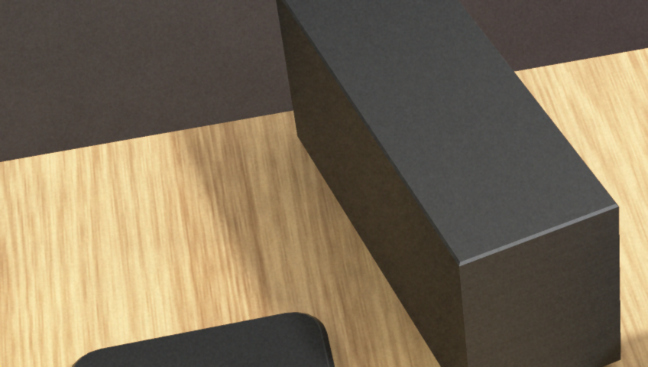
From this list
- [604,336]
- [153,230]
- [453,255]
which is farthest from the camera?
[153,230]

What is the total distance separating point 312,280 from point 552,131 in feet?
0.313

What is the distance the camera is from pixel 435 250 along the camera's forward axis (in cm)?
53.6

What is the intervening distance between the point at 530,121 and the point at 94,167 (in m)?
0.163

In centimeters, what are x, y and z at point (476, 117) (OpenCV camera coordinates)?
(4.2, -1.8, 55.9)

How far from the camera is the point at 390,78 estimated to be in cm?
57.5

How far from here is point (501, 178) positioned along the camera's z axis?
0.540 metres

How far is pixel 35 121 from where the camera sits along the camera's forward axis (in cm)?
86.6

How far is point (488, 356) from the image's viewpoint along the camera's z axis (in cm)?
54.6

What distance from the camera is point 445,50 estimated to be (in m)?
0.581

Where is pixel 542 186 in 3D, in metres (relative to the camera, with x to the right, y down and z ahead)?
(0.058, 0.001, 0.536)

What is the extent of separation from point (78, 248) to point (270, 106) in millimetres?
263

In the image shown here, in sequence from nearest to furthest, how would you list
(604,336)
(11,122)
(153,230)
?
(604,336), (153,230), (11,122)

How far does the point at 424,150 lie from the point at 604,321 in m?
0.068

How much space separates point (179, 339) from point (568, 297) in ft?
0.375

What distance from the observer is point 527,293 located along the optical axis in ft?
1.759

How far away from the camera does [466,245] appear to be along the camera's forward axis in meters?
0.523

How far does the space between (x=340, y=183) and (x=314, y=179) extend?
2.3 centimetres

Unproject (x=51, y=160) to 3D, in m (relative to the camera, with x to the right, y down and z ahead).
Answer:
(-0.088, -0.007, 0.657)

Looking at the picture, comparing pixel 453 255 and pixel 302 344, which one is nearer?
pixel 453 255

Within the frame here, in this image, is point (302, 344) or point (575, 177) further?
point (302, 344)

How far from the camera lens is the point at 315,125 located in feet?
2.040

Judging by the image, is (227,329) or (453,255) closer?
(453,255)
